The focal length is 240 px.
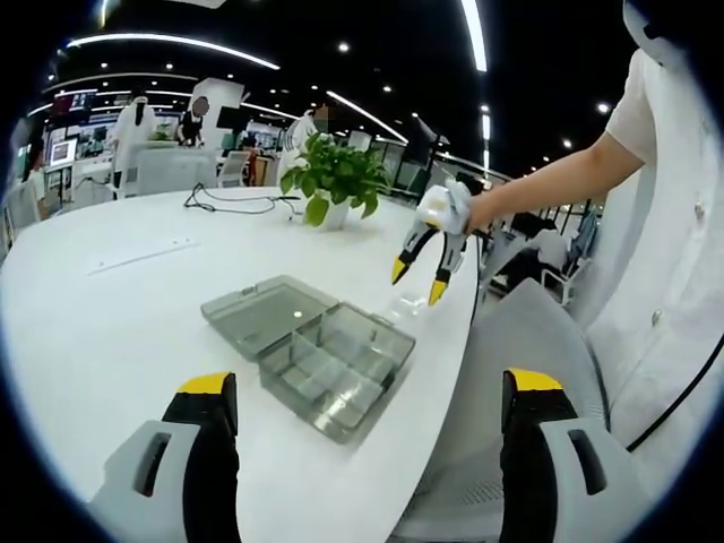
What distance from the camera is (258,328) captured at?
257mm

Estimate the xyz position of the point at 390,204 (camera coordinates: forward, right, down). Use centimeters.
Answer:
(185.8, 18.8, -53.2)

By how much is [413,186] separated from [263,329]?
6.919 feet

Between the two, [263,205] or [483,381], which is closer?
[483,381]

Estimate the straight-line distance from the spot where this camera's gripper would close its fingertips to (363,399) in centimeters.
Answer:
9.9

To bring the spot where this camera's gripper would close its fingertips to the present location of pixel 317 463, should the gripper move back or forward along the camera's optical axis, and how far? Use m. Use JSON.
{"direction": "forward", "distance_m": 0.041}

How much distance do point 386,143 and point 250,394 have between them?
18.574 feet

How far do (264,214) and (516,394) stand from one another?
832 mm

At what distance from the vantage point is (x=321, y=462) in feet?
0.52

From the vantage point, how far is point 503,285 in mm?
2708

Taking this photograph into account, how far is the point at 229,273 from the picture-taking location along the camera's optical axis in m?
0.39

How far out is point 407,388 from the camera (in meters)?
0.27

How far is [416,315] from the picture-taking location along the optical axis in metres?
0.44

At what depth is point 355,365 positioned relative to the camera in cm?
28.4

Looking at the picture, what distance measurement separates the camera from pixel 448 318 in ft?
1.51

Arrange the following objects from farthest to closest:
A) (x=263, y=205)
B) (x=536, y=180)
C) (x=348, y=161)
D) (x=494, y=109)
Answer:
1. (x=494, y=109)
2. (x=263, y=205)
3. (x=348, y=161)
4. (x=536, y=180)

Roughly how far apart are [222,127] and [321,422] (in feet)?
13.41

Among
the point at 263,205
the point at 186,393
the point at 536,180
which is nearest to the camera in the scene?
the point at 186,393

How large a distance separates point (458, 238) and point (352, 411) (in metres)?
0.30

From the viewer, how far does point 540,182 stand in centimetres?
30.9

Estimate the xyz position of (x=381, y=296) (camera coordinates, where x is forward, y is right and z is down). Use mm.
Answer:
(466, 28, 52)

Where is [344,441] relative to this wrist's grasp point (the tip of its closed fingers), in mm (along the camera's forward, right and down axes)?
(70, -25, 106)

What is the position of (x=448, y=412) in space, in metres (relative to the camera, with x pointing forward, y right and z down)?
(0.255, 0.104, 0.182)

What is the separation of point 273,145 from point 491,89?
463.1cm

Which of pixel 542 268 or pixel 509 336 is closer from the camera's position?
pixel 509 336

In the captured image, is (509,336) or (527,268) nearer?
(509,336)

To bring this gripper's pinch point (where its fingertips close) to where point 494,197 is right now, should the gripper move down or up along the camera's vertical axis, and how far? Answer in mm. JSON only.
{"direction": "up", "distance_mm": 186}
